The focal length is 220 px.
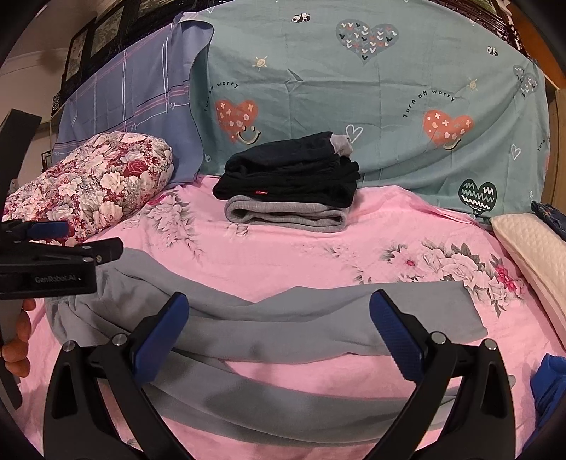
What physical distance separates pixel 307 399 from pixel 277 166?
1.202ft

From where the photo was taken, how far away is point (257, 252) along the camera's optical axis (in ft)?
1.18

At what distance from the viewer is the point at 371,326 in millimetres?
210

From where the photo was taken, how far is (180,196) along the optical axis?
0.55 meters

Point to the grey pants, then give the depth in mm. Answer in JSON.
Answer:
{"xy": [283, 329], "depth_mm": 211}

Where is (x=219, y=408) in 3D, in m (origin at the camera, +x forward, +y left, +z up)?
(0.133, 0.051, -0.151)

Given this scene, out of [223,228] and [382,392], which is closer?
[382,392]

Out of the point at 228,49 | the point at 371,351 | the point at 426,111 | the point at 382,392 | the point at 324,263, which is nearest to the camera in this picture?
the point at 382,392

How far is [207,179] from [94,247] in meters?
0.54

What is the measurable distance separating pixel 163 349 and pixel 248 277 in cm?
23.4

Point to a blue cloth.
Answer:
(548, 386)

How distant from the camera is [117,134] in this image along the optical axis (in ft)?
1.80

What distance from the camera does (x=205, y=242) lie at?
0.38 metres

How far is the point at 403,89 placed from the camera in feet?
1.30

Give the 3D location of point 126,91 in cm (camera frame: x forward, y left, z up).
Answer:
(60.7, 65.0, 59.2)

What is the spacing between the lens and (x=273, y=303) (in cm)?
24.2

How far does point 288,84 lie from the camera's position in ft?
1.57

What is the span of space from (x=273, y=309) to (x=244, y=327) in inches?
1.57

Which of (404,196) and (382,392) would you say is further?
(404,196)
